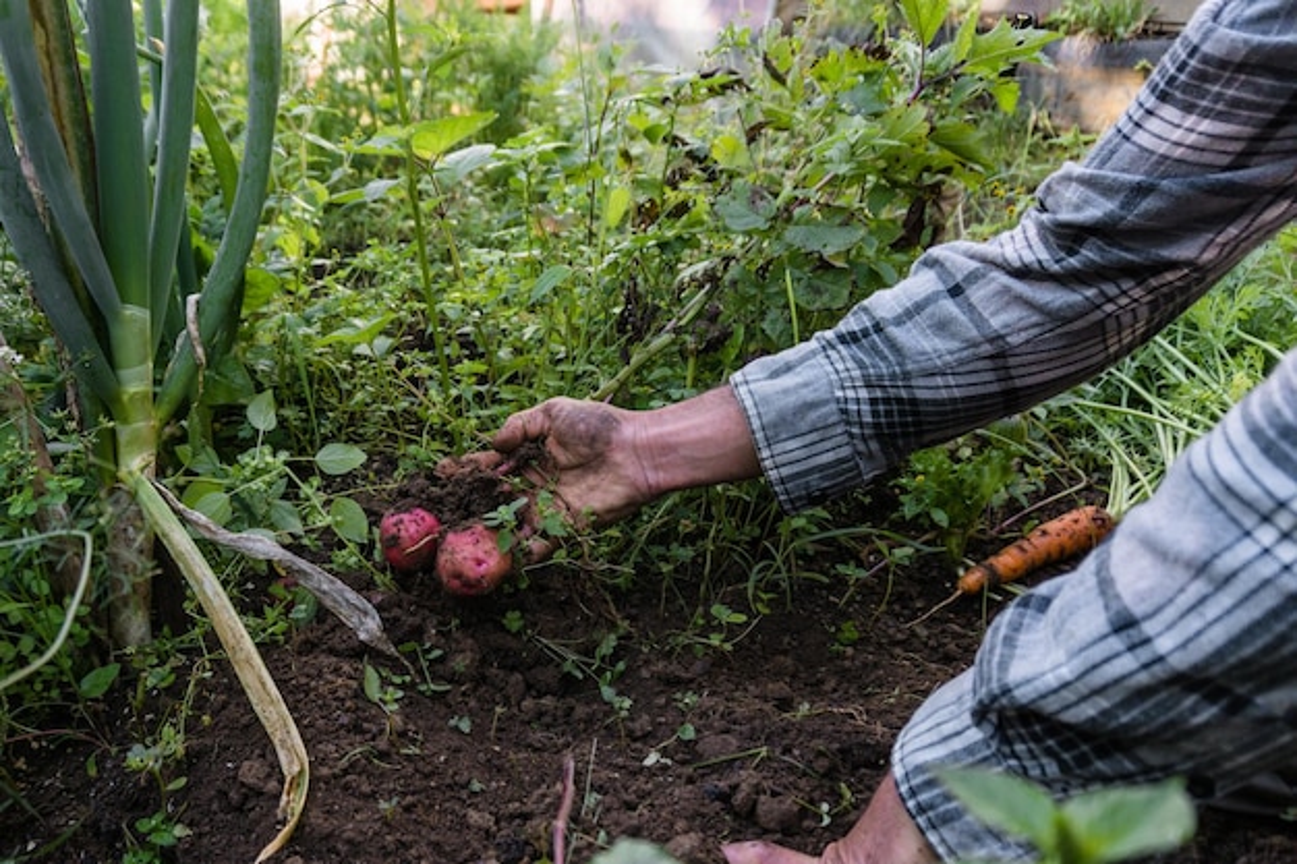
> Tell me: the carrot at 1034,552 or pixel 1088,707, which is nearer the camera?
Checking the carrot at 1034,552 against pixel 1088,707, the one with less depth is pixel 1088,707.
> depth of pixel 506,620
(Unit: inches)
Relative to the camera, pixel 506,620 sits at a depth of 49.2 inches.
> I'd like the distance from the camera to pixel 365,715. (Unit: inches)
In this image, the depth of pixel 365,715 is roughly 44.7 inches.
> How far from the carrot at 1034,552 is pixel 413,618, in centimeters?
Going straight from pixel 413,618 to the carrot at 1034,552 covers 46.3 centimeters.
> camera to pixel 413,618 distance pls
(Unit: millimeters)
The distance from the camera to pixel 413,618 is 1228 millimeters.
